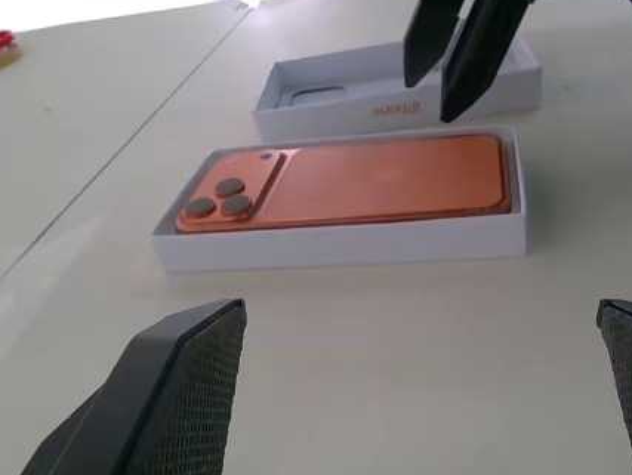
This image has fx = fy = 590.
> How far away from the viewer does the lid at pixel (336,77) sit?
45.4 cm
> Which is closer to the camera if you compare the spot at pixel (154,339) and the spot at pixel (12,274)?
the spot at pixel (154,339)
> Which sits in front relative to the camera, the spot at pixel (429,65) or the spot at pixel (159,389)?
the spot at pixel (159,389)
